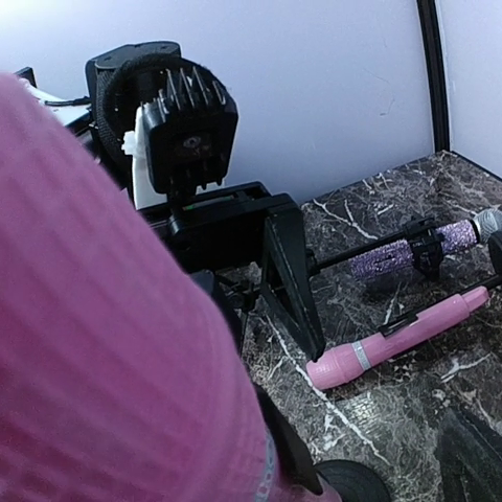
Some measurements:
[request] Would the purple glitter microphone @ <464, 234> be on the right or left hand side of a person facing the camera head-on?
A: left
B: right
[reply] A
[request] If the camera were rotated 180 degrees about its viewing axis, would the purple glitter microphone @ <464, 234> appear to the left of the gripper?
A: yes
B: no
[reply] A
